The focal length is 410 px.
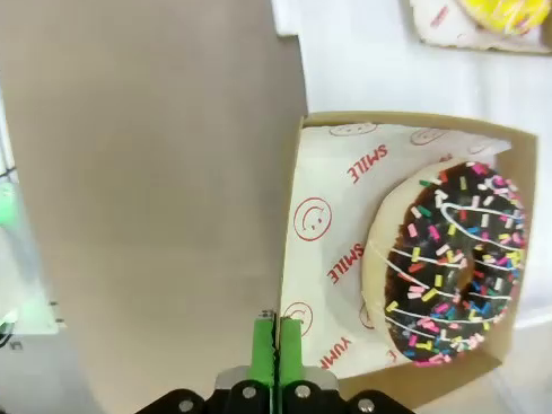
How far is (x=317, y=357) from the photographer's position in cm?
17.7

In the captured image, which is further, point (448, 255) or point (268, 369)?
point (448, 255)

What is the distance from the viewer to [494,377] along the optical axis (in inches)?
15.71

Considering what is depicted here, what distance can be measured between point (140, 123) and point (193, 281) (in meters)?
0.147

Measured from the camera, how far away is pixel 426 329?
0.501 ft

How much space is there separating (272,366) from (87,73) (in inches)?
11.45

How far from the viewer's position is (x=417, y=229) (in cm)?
14.7

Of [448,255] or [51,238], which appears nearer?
[448,255]

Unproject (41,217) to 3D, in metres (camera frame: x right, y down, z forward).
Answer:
(-0.220, 0.007, 0.341)

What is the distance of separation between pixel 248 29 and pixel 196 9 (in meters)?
0.044

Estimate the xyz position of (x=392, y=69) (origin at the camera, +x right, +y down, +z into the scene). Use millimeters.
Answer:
(90, -107, 296)

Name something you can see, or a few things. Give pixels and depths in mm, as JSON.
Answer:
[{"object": "donut", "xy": [456, 262], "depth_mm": 150}]

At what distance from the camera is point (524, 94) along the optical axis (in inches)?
11.76

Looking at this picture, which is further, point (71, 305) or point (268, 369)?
point (71, 305)

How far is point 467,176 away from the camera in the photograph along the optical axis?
0.500 ft

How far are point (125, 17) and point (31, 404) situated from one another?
6.421 ft

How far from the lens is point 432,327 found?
0.153 m

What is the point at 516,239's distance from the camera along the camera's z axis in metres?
0.155
